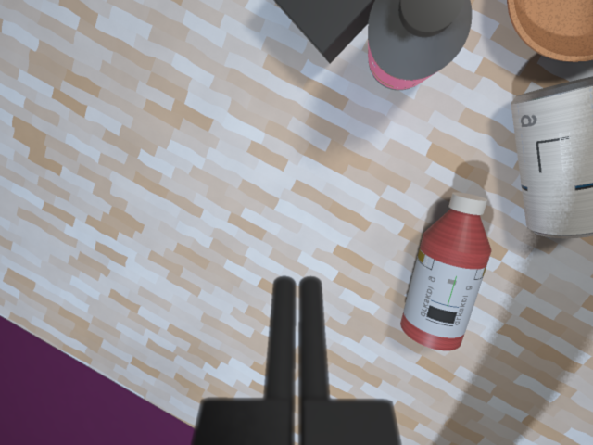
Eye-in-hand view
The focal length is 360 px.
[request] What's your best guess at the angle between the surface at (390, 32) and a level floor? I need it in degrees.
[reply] 62
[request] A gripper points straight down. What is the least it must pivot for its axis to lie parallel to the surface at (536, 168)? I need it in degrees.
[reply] 32
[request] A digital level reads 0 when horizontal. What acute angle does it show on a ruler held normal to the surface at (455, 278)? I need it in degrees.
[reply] 88
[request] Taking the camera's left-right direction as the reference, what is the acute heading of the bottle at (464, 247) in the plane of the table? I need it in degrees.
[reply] 82
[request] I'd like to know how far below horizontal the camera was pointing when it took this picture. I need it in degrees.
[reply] 70
